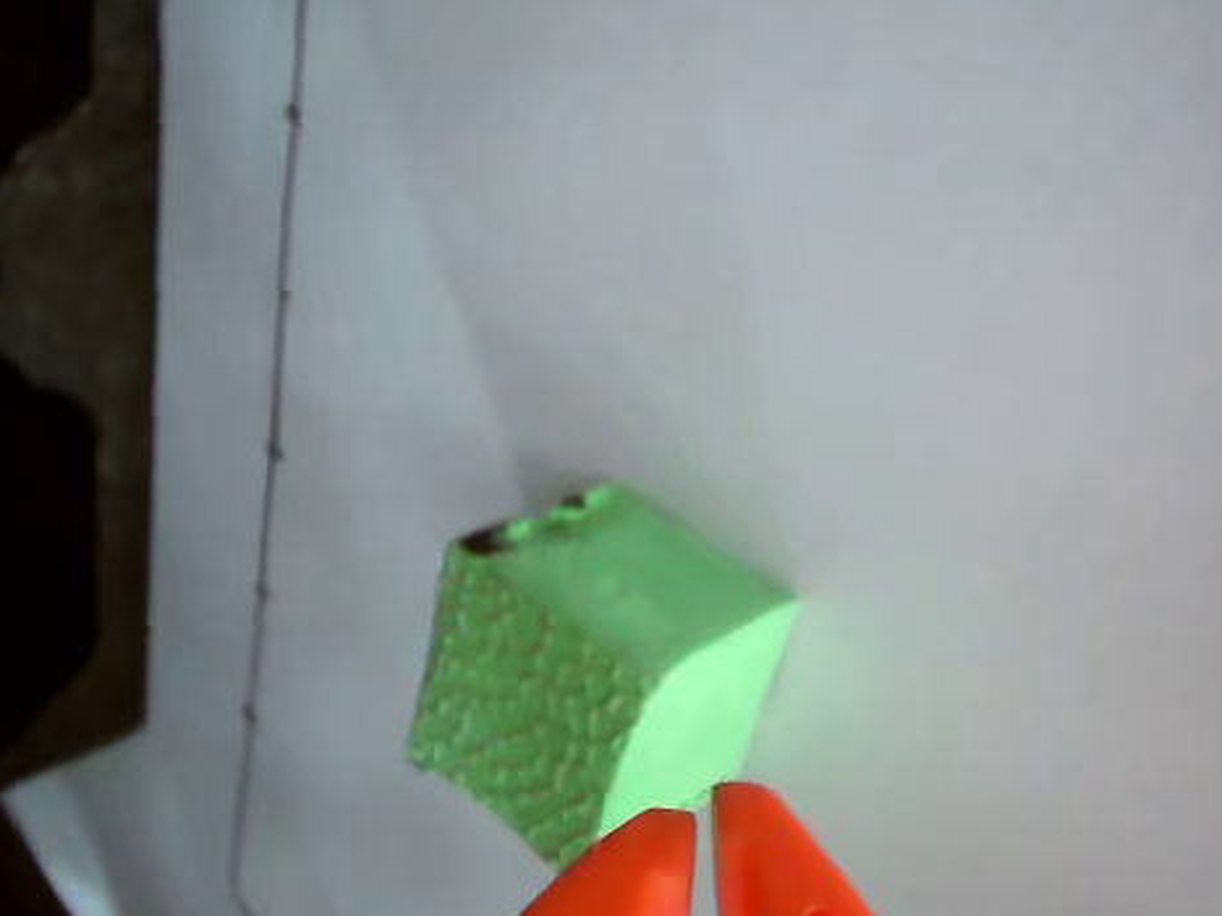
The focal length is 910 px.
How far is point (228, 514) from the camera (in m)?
0.21
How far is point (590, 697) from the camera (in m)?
0.10
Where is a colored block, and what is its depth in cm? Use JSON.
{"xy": [608, 650], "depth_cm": 10.0}
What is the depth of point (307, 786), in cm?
21.1
